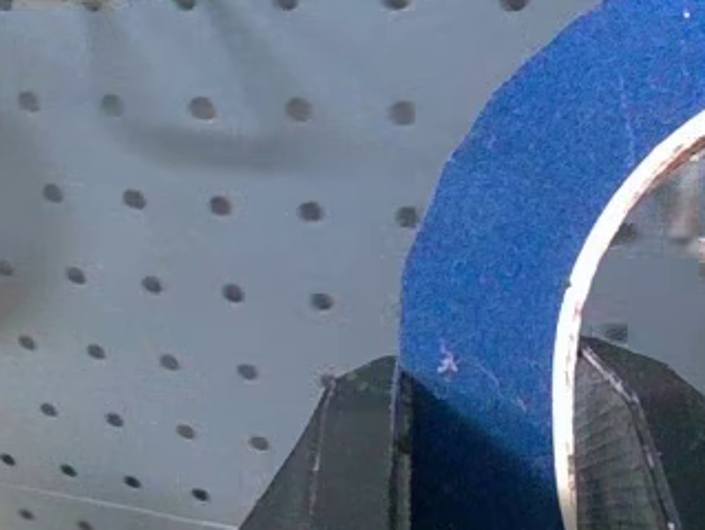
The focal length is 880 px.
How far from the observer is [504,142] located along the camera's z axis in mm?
97

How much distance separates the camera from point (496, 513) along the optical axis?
0.290 ft

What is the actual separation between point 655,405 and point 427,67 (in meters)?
0.129

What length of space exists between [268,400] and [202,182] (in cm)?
6.5

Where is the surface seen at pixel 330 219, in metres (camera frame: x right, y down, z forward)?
(-0.005, -0.011, 0.217)

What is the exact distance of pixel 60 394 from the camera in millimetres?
276

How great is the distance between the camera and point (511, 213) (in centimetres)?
9.5

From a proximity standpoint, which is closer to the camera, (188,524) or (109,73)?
(109,73)

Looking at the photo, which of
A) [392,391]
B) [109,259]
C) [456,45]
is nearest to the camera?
[392,391]

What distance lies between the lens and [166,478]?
0.278 metres

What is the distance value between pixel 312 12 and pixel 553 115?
113 mm

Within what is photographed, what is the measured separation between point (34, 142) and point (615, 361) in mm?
191

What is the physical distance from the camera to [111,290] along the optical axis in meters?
0.250

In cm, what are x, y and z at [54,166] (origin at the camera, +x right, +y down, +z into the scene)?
(-7.9, -2.6, 23.8)

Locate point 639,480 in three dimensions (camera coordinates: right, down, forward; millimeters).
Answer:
(24, 18, 71)

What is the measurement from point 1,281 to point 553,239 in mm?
210

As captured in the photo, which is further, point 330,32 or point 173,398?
point 173,398

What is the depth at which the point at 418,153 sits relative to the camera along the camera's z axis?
0.202 meters

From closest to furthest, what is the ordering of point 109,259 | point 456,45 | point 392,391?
1. point 392,391
2. point 456,45
3. point 109,259

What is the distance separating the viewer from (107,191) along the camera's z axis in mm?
236

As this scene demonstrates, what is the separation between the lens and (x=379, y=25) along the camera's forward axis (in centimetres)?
19.5

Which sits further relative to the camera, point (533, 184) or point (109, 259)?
point (109, 259)
